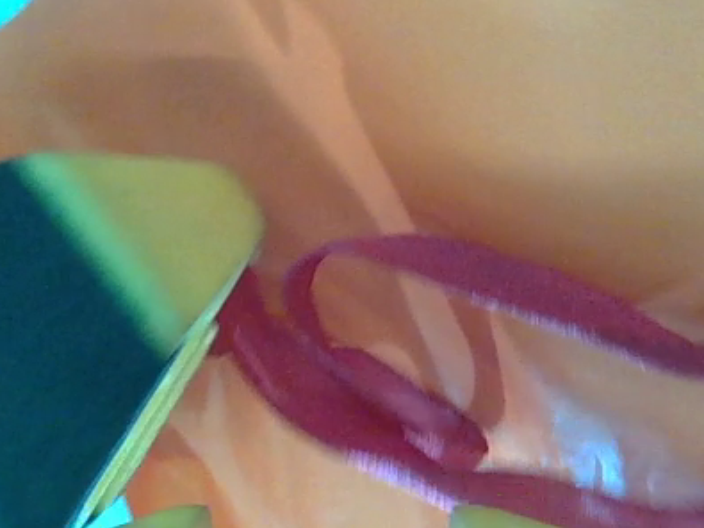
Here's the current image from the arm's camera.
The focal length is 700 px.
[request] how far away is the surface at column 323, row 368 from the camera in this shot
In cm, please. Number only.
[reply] 18.3
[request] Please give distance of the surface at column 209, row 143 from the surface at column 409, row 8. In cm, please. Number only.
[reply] 6.3
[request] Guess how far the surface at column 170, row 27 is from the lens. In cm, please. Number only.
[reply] 18.2
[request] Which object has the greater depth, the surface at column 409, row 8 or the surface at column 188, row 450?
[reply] surface at column 188, row 450
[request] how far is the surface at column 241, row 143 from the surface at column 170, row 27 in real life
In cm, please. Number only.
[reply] 3.6
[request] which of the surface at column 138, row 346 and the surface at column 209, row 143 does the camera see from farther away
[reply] surface at column 209, row 143
